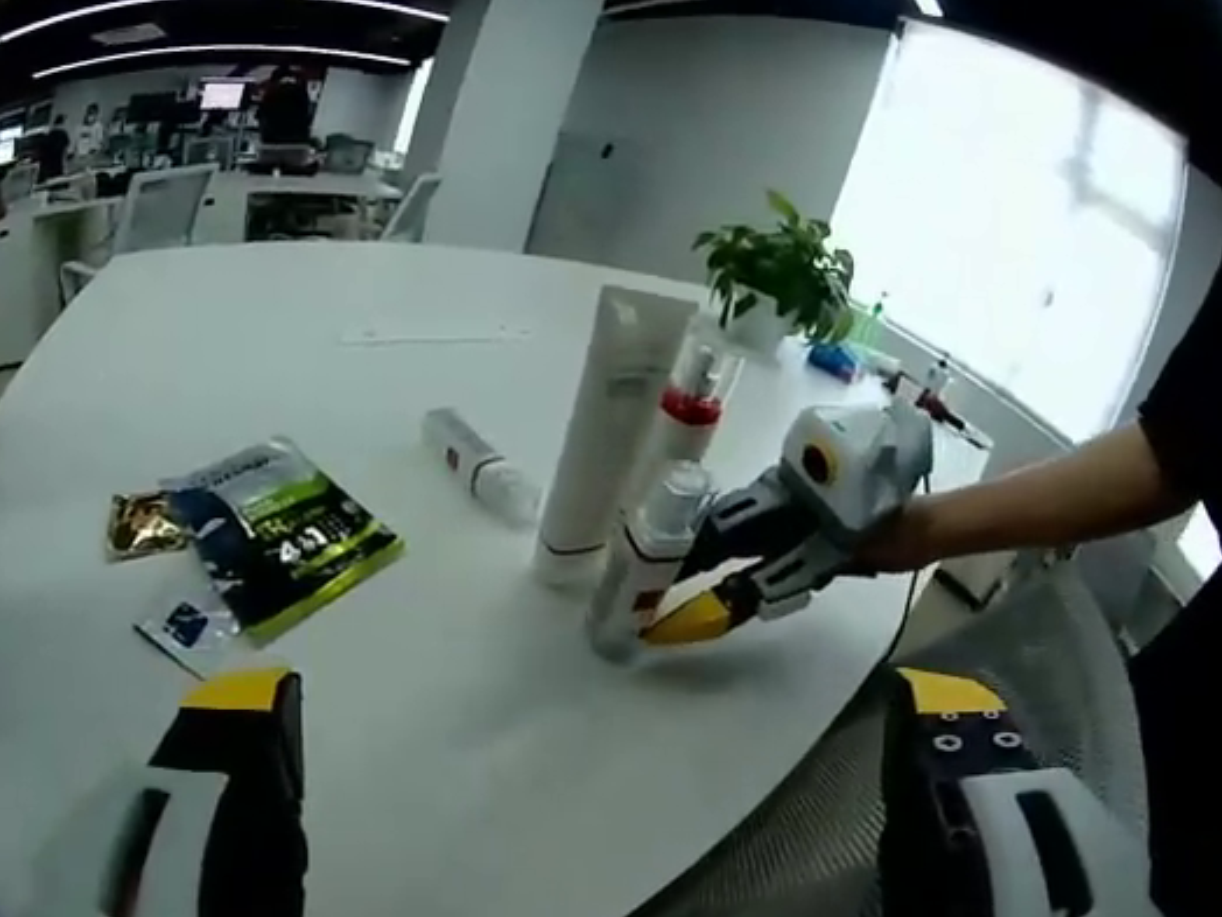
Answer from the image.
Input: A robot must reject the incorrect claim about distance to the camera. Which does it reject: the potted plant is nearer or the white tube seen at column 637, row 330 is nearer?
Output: The potted plant is nearer
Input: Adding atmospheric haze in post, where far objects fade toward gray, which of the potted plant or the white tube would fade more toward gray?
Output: The potted plant
